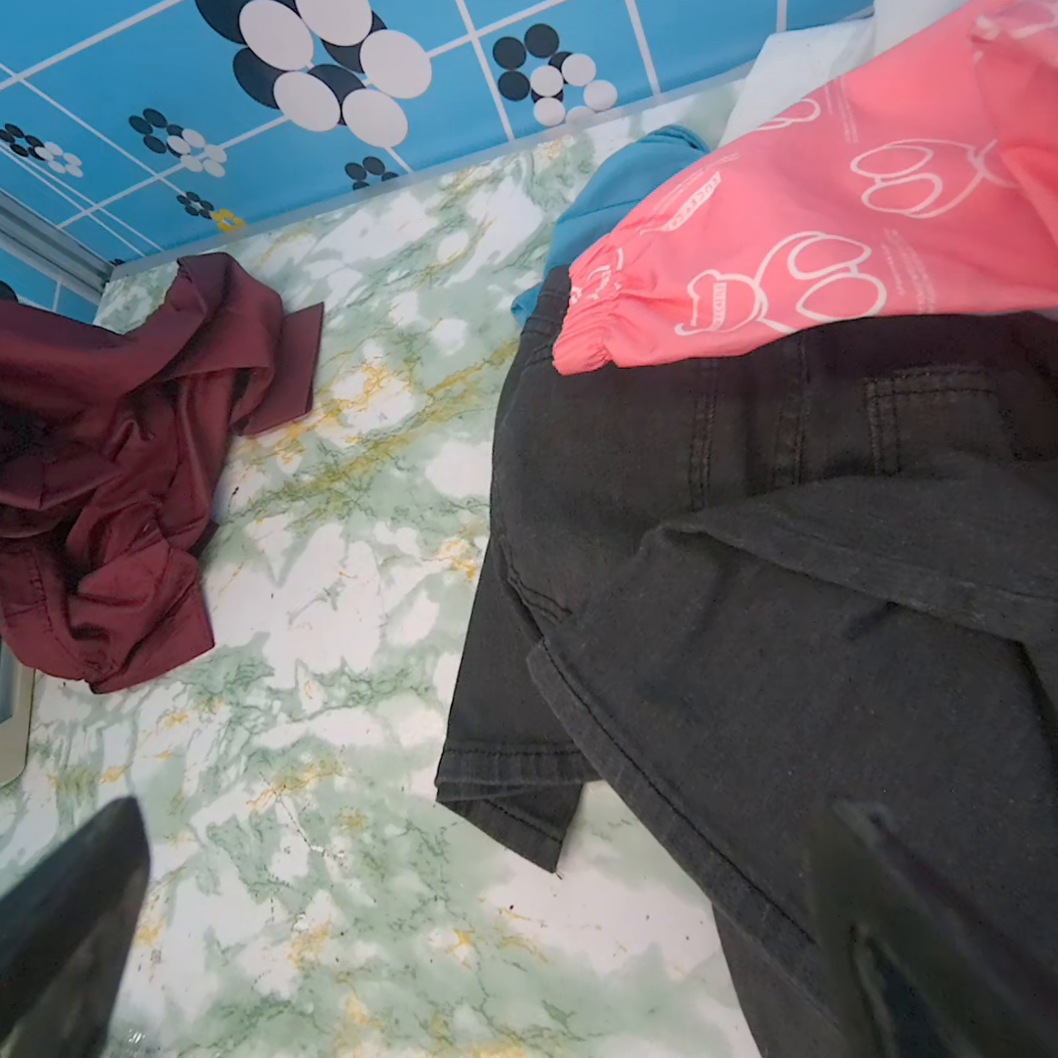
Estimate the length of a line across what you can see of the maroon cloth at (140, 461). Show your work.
True size ≈ 23.5 cm
Edge pixels: (120, 335), (174, 667)
Apparent size = √((174 - 120)² + (667 - 335)²) = 336 px
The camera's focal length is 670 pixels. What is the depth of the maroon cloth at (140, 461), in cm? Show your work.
Depth = focal length · true size / apparent size = 670 · 23.5 / 336 = 46.9 cm
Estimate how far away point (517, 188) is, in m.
0.490
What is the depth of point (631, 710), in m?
0.261
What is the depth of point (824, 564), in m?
0.229
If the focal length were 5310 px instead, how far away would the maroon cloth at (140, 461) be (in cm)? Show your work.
Depth = focal length · true size / apparent size = 5310 · 23.5 / 336 = 371.4 cm
